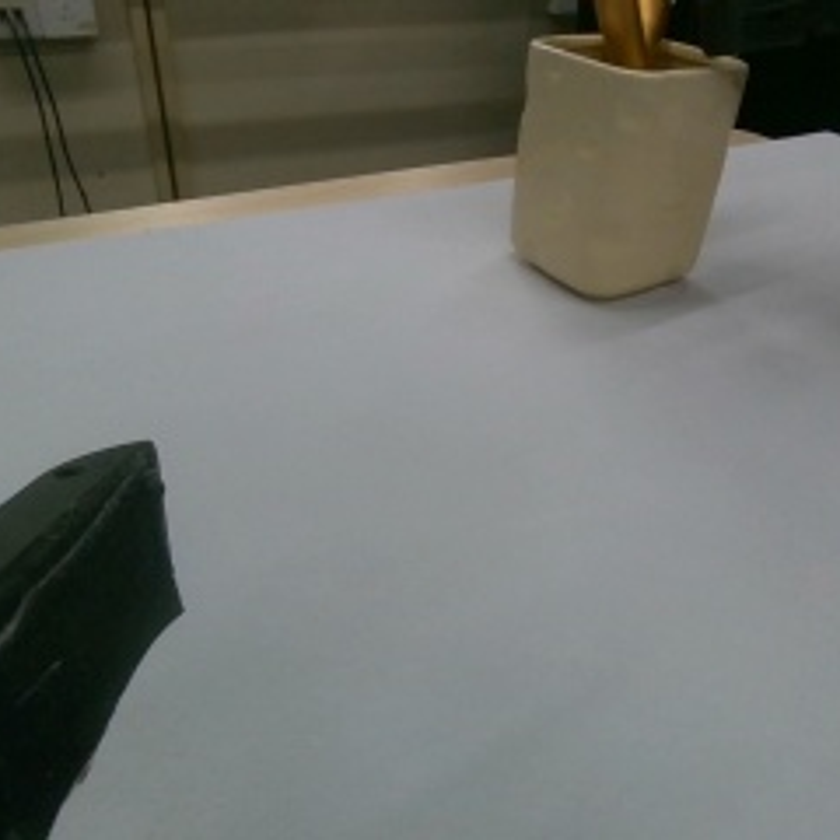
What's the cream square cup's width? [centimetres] 9.5cm, roughly.
